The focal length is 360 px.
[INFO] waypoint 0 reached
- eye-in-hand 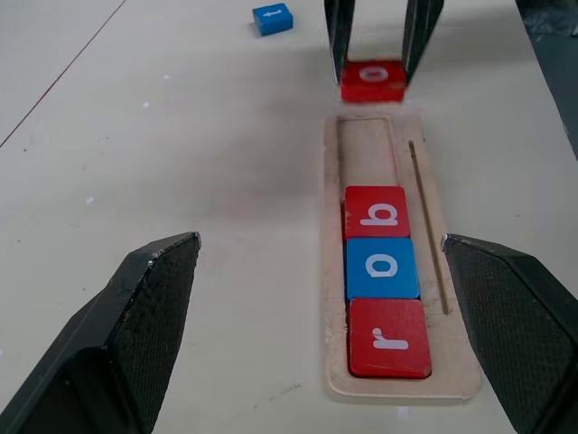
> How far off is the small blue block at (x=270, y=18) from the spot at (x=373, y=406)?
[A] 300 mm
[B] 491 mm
[A] 300 mm
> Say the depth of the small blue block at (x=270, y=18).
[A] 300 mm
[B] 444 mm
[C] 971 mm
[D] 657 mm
[A] 300 mm
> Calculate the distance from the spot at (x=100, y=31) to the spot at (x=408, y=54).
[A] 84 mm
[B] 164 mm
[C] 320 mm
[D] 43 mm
[C] 320 mm
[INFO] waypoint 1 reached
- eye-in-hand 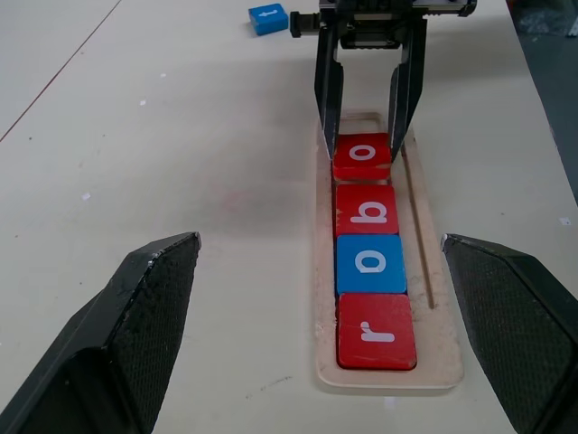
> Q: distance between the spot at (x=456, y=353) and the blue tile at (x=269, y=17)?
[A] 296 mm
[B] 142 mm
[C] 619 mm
[A] 296 mm
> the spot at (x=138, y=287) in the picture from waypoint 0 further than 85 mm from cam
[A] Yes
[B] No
[B] No
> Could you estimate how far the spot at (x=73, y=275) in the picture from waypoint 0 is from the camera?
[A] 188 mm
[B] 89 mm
[A] 188 mm
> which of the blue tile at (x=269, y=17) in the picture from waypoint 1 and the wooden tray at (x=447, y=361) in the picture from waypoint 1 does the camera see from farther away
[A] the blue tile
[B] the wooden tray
[A] the blue tile
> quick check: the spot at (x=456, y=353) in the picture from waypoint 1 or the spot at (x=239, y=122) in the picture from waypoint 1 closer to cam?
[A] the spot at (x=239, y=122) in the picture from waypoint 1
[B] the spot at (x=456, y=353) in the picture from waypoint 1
[B] the spot at (x=456, y=353) in the picture from waypoint 1
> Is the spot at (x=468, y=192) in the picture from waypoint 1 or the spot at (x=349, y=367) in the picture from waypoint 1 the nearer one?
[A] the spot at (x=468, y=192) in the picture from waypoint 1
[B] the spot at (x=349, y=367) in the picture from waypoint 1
[B] the spot at (x=349, y=367) in the picture from waypoint 1
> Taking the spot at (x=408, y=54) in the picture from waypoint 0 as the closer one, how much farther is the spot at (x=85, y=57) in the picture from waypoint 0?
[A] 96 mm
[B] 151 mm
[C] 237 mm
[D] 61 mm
[B] 151 mm
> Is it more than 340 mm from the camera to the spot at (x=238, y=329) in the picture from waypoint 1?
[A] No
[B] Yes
[A] No
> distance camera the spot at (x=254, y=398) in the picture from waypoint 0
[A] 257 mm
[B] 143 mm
[B] 143 mm
